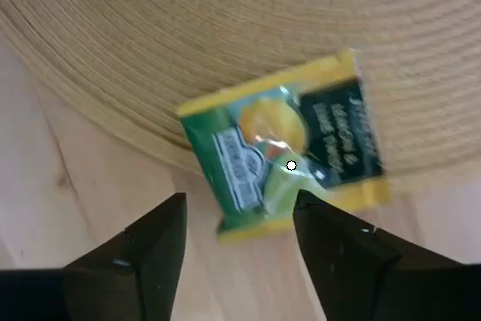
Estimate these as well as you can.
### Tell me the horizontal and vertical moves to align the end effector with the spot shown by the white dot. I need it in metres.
Adjust 0.021 metres right and 0.009 metres up.

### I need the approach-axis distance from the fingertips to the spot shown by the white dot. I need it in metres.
Close to 0.022 metres.

